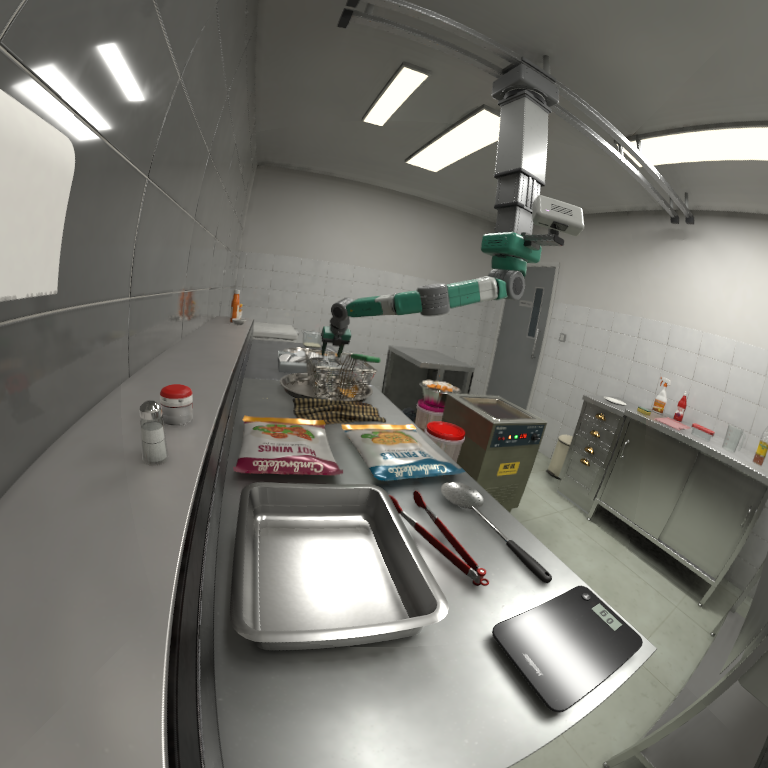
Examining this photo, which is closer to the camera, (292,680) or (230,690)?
(230,690)

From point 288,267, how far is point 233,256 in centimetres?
81.5

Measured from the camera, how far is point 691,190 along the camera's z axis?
4.544 feet

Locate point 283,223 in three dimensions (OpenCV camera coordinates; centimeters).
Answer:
(-108.0, -172.5, 321.1)

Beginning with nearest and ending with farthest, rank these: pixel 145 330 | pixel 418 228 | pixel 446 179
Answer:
pixel 145 330 → pixel 446 179 → pixel 418 228

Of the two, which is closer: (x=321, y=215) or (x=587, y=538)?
(x=587, y=538)

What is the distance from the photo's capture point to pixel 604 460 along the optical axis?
6.721 feet

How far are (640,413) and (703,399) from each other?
65.3 centimetres

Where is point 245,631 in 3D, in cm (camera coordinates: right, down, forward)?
(-14.7, 26.3, 26.7)

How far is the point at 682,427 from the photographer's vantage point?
159.1cm

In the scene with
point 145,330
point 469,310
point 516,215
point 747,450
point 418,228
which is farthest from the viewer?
point 469,310

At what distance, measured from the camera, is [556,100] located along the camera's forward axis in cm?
92.2

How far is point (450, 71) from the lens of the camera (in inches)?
47.11

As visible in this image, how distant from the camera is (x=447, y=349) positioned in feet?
14.19

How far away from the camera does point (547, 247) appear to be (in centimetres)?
327.6

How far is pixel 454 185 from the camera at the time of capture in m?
2.99

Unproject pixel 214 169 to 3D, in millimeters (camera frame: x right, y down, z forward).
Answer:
(-789, -998, 1198)

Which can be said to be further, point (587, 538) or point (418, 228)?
point (418, 228)

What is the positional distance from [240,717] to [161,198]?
3.604ft

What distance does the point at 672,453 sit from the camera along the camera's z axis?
152.1 cm

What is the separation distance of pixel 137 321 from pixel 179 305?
0.47 metres

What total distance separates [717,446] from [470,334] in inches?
132.88

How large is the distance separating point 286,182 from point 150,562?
378.3 cm
